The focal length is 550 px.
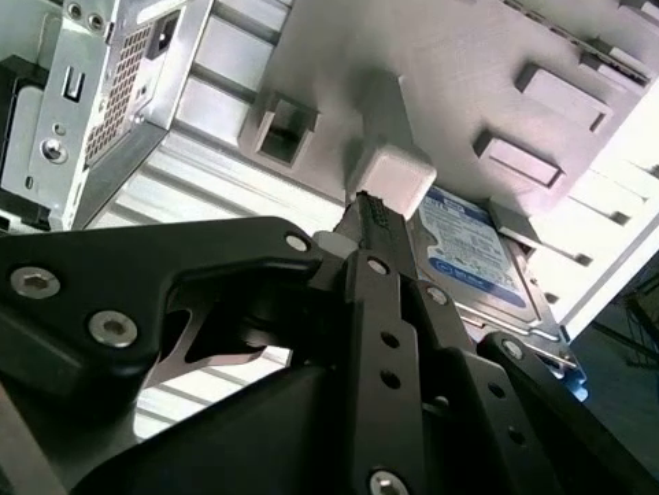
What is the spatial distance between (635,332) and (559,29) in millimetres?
1225

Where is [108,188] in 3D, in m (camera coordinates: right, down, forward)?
(-0.111, -0.030, 0.273)

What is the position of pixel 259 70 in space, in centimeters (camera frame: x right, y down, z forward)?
(-4.4, -11.1, 34.3)

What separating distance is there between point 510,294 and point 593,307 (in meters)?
0.19

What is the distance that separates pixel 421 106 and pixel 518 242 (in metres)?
0.11

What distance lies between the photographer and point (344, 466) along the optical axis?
6.6cm

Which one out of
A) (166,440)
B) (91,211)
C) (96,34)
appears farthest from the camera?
(91,211)

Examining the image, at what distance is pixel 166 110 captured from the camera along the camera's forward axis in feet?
1.14

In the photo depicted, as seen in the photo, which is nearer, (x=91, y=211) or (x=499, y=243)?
(x=91, y=211)

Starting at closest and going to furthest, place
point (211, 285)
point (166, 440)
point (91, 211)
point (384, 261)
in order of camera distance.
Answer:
point (166, 440), point (211, 285), point (384, 261), point (91, 211)

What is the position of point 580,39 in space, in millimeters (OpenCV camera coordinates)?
(148, -123, 320)

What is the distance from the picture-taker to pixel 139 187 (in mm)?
387

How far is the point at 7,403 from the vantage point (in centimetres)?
7.3

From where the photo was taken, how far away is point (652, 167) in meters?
0.37

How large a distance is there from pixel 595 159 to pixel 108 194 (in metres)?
0.30

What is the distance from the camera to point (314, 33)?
0.33 metres

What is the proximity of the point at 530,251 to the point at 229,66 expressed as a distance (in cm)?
22.6

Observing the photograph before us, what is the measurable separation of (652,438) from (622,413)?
6.74 inches

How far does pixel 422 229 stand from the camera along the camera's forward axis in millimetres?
298

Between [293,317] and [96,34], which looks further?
[96,34]

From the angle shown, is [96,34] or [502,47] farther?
[502,47]

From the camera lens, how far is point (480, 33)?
12.69 inches

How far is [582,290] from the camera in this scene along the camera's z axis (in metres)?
0.42
